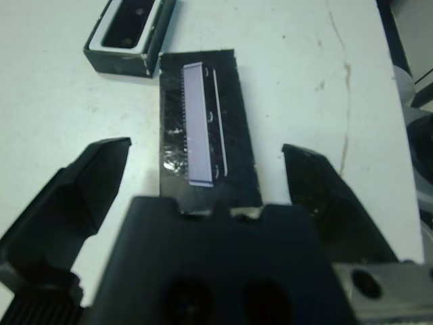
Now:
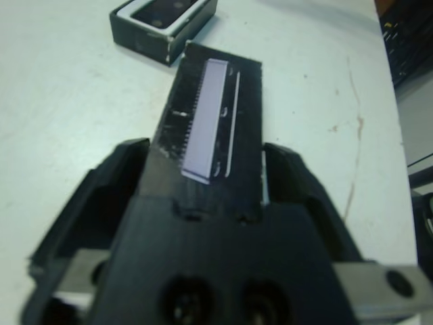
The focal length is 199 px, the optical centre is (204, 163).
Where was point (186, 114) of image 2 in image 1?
[179, 131]
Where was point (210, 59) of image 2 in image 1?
[184, 66]
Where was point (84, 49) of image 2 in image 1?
[75, 89]
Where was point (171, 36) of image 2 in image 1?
[143, 53]
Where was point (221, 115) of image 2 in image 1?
[208, 121]
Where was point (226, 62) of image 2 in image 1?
[200, 63]
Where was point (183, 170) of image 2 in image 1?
[190, 181]
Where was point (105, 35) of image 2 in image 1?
[87, 67]
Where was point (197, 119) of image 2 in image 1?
[189, 132]
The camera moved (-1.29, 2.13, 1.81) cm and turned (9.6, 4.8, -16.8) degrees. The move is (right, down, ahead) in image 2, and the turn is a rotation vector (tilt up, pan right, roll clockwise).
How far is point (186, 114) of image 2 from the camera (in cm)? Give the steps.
Match in image 1: (179, 131)
Lens distortion: small
With the camera's turn undone = (179, 131) rotated by (-9.6, -4.8, 16.8) degrees = (168, 156)
Parallax in y = 156 - 114 = 42 px
Pixels from centre = 156 - 163 = -7 px
Depth = (focal length × move down - pixels from centre × move ahead) / parallax = (199 × 2.13 - (-7) × 1.81) / 42 = (423.87 - (-12.67)) / 42 = 436.54 / 42 = 10.4 cm
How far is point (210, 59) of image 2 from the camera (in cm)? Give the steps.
Match in image 1: (184, 66)
Lens distortion: small
With the camera's turn undone = (184, 66) rotated by (-9.6, -4.8, 16.8) degrees = (192, 100)
Parallax in y = 100 - 59 = 41 px
Pixels from centre = 100 - 163 = -63 px
Depth = (focal length × move down - pixels from centre × move ahead) / parallax = (199 × 2.13 - (-63) × 1.81) / 41 = (423.87 - (-114.03)) / 41 = 537.9 / 41 = 13.1 cm
